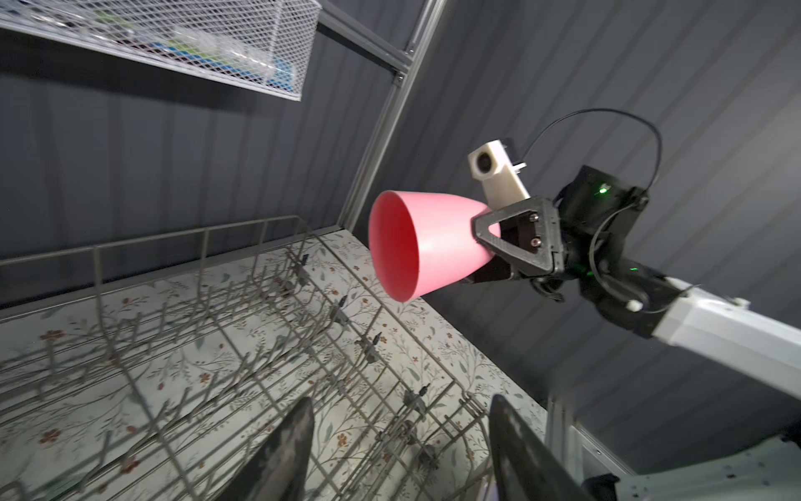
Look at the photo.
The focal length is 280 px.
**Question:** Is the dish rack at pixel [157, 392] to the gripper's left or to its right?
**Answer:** Left.

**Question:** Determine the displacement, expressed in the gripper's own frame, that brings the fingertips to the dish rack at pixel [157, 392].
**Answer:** Left by 0.314 metres; down by 0.229 metres; forward by 0.191 metres.

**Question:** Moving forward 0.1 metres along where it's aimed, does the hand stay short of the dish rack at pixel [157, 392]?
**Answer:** Yes.

